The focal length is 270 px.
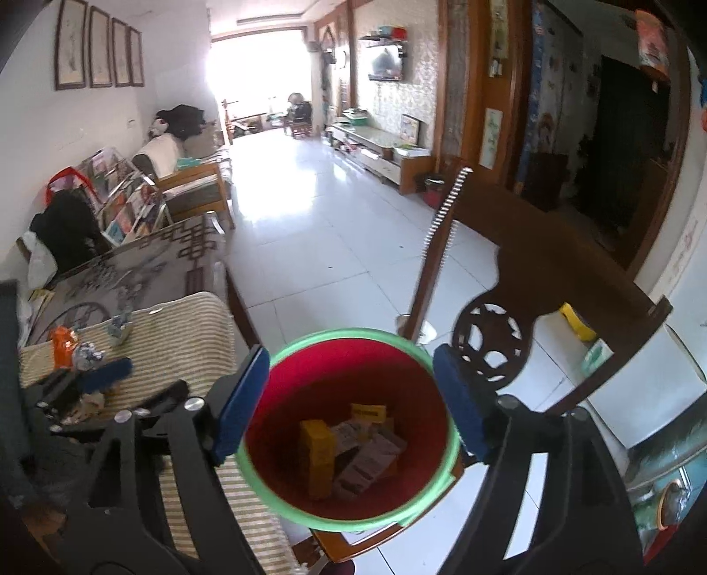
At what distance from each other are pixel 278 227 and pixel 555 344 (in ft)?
6.872

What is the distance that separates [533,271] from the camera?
0.330 meters

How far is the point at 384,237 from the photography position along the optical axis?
192.7 centimetres

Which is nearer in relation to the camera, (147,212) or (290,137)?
(147,212)

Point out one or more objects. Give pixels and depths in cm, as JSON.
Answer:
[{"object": "carved wooden chair", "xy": [507, 283], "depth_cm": 37.4}, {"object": "patterned dark cloth", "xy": [132, 265], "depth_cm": 54.9}]

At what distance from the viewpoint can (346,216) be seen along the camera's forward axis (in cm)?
216.3

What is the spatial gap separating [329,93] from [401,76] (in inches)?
85.41

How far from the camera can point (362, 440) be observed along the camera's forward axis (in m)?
0.359

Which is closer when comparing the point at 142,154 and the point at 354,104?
the point at 142,154

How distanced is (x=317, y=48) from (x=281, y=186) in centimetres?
315.0

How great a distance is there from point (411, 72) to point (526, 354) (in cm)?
283.8

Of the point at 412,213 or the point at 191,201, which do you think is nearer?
the point at 191,201

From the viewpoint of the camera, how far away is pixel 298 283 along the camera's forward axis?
158.9 cm

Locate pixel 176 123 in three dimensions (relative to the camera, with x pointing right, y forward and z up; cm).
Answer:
(-209.9, 237.2, 185.7)

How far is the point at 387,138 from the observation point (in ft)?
8.796

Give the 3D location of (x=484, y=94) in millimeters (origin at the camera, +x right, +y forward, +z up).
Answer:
(1003, 1524, 1377)

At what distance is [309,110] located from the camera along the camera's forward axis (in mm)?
4208

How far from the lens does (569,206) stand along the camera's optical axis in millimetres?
2345
